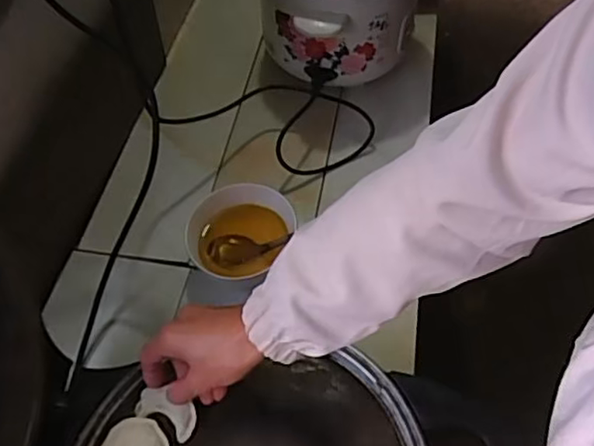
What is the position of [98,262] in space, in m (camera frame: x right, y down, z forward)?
(-0.236, 0.041, 0.774)

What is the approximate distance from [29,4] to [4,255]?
264mm

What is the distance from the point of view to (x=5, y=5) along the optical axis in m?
0.507

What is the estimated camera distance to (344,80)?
0.882 meters

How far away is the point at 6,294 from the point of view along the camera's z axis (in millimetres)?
556

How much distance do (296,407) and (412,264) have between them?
0.253m

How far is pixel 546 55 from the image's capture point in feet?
1.036

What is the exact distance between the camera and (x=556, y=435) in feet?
1.667

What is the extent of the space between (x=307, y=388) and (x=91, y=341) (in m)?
0.262

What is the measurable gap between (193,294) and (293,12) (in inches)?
15.11

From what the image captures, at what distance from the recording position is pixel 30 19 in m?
0.645

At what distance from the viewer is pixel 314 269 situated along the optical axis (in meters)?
0.466

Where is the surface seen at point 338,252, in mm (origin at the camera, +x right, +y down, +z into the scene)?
(33, 19, 453)

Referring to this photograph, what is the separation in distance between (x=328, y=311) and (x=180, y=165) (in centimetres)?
44.5

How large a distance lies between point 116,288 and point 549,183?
56.7cm

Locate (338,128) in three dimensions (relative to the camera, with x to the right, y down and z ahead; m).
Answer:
(0.063, -0.139, 0.852)

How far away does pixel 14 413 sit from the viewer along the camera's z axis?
0.564 meters

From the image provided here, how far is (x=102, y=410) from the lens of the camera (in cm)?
61.9
